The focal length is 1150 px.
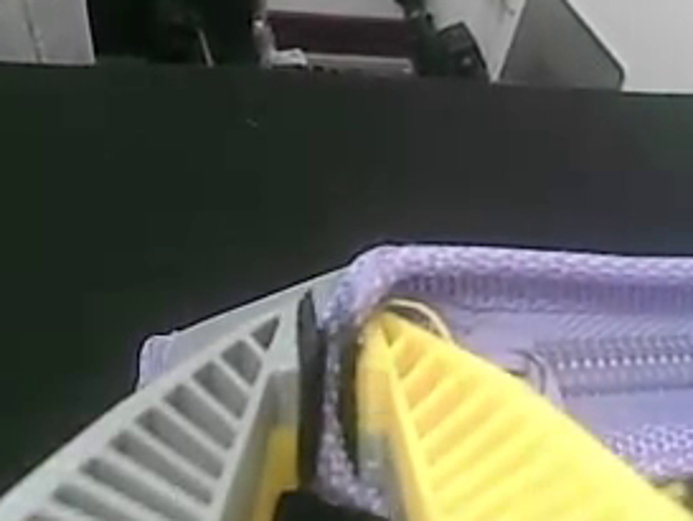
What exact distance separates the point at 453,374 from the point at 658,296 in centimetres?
8.1

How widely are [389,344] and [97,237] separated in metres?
0.303

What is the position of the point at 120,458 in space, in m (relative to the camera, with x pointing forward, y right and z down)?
(0.112, -0.021, 0.018)

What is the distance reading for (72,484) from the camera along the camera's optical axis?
0.109 metres

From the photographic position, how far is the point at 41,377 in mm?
372

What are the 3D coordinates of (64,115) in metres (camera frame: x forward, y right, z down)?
(0.482, -0.116, -0.060)

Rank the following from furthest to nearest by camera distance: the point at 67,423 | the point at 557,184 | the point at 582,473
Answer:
the point at 557,184 → the point at 67,423 → the point at 582,473

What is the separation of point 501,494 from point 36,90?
42.0 centimetres

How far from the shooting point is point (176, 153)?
1.563 feet

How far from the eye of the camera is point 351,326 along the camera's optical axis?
0.487 feet

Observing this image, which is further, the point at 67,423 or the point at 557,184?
the point at 557,184

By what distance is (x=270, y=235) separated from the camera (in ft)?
1.469

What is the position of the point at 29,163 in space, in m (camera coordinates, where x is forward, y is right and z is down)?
(0.453, -0.121, -0.037)

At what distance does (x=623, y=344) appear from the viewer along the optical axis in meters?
0.194

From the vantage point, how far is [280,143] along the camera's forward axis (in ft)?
1.625

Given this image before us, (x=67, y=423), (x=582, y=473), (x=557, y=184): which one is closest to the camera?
(x=582, y=473)

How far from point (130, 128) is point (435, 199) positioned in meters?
0.130

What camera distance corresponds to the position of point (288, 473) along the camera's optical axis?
5.23 inches

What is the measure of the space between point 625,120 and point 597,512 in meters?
0.491

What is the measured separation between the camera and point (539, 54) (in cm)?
173.0

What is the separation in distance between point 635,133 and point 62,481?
490mm

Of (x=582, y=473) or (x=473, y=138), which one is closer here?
(x=582, y=473)
